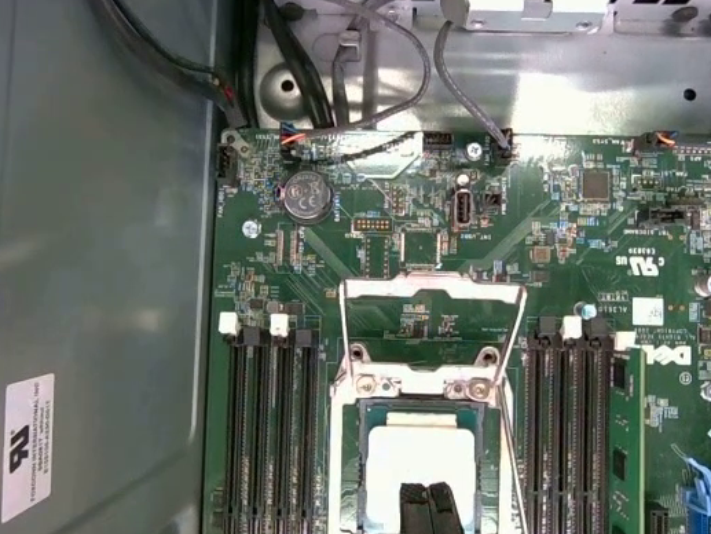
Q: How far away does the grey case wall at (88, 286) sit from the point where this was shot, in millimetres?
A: 150 mm
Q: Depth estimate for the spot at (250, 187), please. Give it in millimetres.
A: 239 mm
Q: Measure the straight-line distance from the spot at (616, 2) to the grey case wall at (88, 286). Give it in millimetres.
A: 239 mm
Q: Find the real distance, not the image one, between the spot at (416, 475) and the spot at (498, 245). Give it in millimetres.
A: 99 mm
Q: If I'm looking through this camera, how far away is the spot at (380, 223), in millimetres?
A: 233 mm
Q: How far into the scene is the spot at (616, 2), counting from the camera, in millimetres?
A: 235 mm
